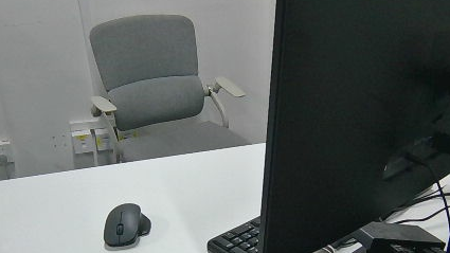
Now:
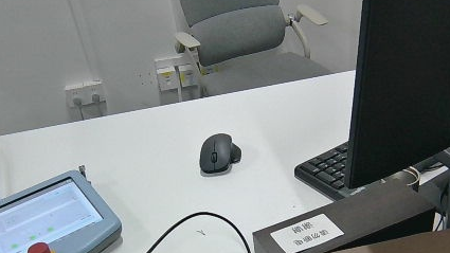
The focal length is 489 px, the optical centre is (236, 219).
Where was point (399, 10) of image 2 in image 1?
[309, 86]
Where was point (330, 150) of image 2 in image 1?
[245, 224]
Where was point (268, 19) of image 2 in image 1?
[187, 88]
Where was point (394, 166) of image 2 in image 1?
[308, 245]
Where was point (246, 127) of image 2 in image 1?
[157, 197]
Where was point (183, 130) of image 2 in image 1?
[89, 198]
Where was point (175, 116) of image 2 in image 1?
[81, 183]
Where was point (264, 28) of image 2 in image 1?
[182, 96]
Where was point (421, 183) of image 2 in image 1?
out of view
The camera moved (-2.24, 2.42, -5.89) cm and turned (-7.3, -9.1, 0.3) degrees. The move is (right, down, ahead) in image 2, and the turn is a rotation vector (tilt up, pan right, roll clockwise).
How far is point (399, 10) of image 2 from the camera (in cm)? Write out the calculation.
Same point in image 1: (309, 86)
Lens distortion: small
Corrected for the turn = (309, 86) rotated by (7.3, 9.1, -0.3) degrees = (396, 9)
Parallax in x = 396 - 399 = -3 px, too small to triangulate
Depth by eye ≈ 44.4 cm
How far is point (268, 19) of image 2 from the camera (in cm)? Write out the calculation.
Same point in image 1: (187, 88)
Lens distortion: small
Corrected for the turn = (187, 88) rotated by (7.3, 9.1, -0.3) degrees = (264, 19)
Parallax in x = 264 - 268 = -4 px, too small to triangulate
Depth by eye ≈ 208.2 cm
